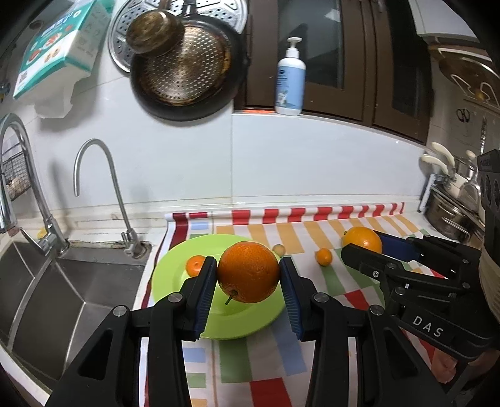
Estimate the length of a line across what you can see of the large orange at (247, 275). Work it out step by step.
Physical size ≈ 3.9 cm
Opposite edges: (246, 303), (250, 241)
Size in pixels = √((250 - 246)² + (303 - 241)²) = 62 px
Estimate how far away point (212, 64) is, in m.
0.25
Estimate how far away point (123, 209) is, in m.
0.32
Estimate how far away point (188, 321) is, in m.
0.07
